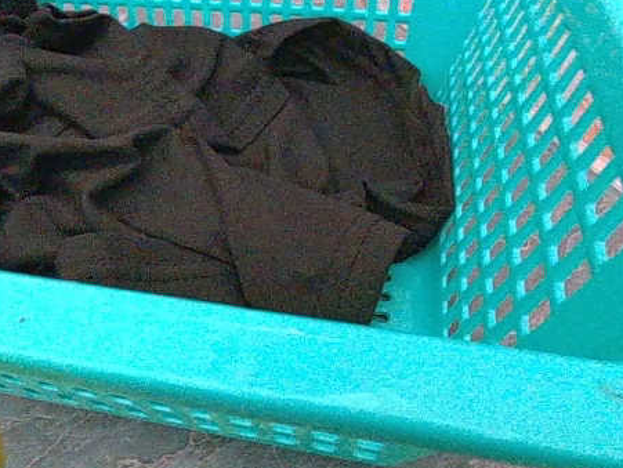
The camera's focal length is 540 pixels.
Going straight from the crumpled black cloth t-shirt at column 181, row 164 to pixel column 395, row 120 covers 10.5 centimeters.
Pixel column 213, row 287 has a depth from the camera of 17.5 centimeters.
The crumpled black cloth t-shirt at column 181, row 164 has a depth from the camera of 19.9 centimeters.
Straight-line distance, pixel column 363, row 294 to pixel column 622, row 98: 8.8 centimeters.
